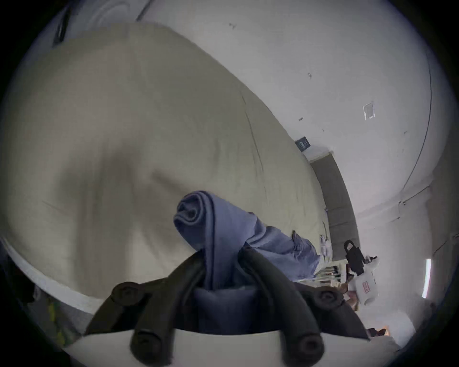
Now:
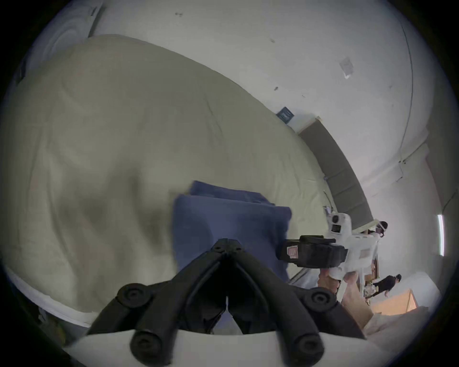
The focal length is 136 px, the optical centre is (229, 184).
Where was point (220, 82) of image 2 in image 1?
[257, 107]
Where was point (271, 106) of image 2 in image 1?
[292, 133]
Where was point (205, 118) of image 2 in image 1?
[252, 153]
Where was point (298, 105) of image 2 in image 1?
[316, 137]
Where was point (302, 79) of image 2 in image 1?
[326, 114]
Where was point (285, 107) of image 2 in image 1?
[304, 137]
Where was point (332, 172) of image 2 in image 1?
[333, 205]
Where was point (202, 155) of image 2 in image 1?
[252, 189]
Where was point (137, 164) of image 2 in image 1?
[216, 193]
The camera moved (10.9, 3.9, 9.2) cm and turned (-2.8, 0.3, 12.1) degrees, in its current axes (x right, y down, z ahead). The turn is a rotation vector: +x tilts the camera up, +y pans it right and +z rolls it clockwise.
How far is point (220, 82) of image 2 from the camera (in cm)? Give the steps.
Same point in image 1: (257, 107)
Lens distortion: too large to triangulate
Depth by eye ≈ 59.4 cm
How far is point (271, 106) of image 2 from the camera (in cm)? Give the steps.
Same point in image 1: (292, 133)
Lens distortion: too large to triangulate
Depth by eye ≈ 110.7 cm
